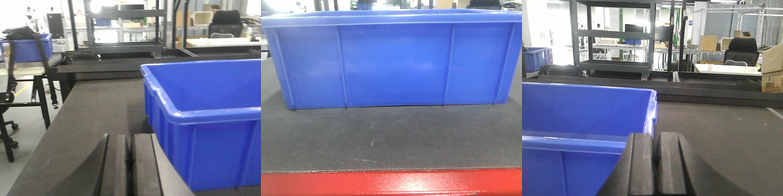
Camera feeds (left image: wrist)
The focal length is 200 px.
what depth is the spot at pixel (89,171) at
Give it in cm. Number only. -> 8.0
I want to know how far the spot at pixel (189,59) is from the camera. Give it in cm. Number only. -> 121.0
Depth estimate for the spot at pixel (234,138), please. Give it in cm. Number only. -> 34.8
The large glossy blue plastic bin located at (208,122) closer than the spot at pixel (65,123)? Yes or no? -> yes
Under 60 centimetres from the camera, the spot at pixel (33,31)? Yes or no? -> no
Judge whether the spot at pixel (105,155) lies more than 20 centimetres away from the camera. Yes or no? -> no
